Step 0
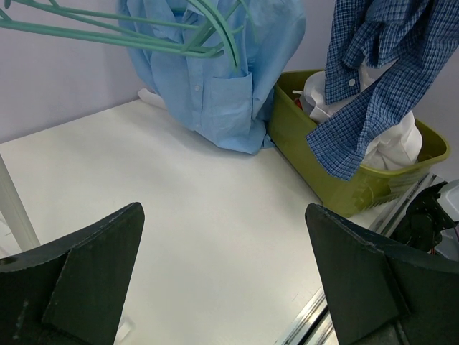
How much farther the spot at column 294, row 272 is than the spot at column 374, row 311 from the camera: 42.8 cm.
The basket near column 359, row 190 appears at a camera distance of 52.3 cm.
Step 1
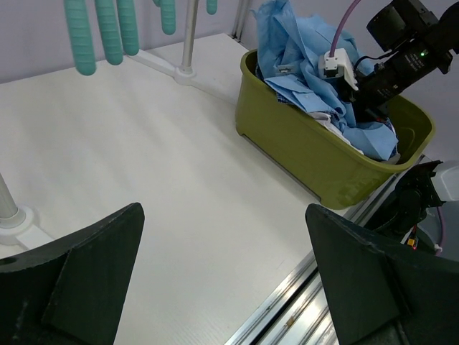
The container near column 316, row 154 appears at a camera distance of 52.5 cm.
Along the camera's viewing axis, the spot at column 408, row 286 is 6.8 cm out.
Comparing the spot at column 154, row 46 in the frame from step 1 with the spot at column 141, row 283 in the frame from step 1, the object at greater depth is the spot at column 154, row 46 in the frame from step 1.
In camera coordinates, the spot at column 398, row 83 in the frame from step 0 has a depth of 40.6 cm.
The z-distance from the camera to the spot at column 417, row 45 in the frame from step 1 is 40.5 cm.
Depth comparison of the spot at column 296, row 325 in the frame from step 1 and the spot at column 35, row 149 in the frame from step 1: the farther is the spot at column 35, row 149 in the frame from step 1.
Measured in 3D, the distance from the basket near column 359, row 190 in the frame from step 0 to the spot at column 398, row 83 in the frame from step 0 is 20.0 cm.
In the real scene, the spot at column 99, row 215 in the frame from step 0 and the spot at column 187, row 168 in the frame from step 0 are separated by 21.5 cm, point to point.
